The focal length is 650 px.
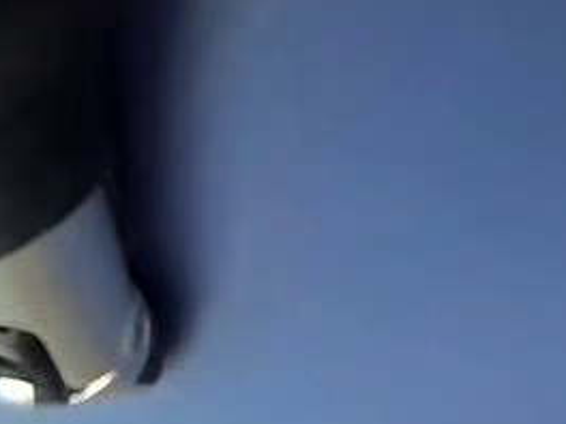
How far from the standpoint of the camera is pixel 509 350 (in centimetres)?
10.2

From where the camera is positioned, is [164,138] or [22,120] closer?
[22,120]

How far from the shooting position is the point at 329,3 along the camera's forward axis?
74 mm

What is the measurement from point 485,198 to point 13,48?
0.06 meters

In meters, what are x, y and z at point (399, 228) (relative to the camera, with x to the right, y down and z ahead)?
(0.015, 0.002, 0.092)

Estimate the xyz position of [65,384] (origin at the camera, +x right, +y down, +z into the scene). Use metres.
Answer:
(-0.030, 0.024, 0.090)

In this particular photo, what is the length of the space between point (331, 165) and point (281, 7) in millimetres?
23

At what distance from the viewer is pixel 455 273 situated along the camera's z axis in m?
0.10

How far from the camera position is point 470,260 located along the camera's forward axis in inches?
3.67

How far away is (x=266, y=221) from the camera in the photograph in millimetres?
96

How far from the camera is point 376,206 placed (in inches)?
3.58

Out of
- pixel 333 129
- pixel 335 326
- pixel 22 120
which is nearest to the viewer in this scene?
pixel 22 120

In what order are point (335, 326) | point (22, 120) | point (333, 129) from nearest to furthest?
point (22, 120) → point (333, 129) → point (335, 326)

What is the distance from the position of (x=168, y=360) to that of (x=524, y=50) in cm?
7.8

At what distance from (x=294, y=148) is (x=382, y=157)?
0.44 inches

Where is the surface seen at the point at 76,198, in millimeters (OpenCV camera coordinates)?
(-25, -2, 77)

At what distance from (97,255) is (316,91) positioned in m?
0.04

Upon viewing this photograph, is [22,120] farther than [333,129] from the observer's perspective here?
No

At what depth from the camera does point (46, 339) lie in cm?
8.4

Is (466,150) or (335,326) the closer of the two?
(466,150)

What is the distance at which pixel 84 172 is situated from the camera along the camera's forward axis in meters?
0.08

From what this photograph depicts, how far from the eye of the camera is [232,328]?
0.363ft

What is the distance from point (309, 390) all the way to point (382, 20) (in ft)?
0.22
